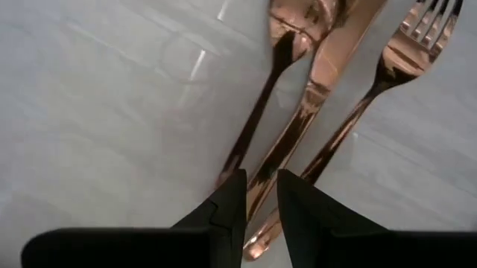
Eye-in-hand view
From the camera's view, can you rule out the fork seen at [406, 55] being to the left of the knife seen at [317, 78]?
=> yes
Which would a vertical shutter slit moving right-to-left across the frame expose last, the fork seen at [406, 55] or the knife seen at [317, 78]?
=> the knife
